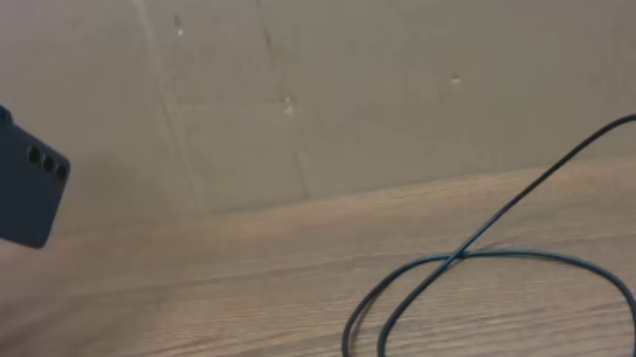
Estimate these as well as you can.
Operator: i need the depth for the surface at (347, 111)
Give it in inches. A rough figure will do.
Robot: about 25 in
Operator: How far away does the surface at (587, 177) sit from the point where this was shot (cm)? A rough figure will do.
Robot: about 55 cm
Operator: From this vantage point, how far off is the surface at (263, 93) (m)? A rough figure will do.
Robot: about 0.64 m
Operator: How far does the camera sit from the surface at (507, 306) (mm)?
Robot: about 390 mm
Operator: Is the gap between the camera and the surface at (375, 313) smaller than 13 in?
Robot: no
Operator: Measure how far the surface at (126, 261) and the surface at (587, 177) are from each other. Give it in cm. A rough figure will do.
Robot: about 52 cm
